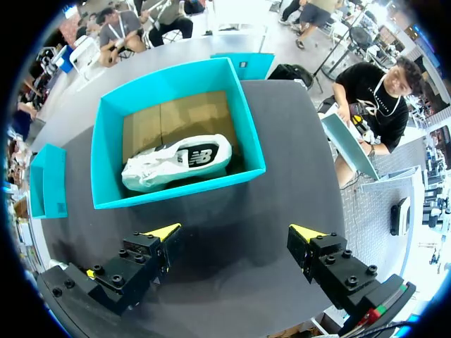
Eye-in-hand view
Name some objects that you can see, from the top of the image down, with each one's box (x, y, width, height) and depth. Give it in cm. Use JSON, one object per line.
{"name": "blue bin", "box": [211, 53, 64, 27], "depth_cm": 81.8}
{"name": "turquoise open box", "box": [91, 58, 175, 151], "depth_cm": 32.5}
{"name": "black bag", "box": [268, 64, 45, 25], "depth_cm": 94.5}
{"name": "brown cardboard sheet", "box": [123, 91, 116, 72], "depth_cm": 40.0}
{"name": "white sneaker", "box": [122, 134, 110, 59], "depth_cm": 27.4}

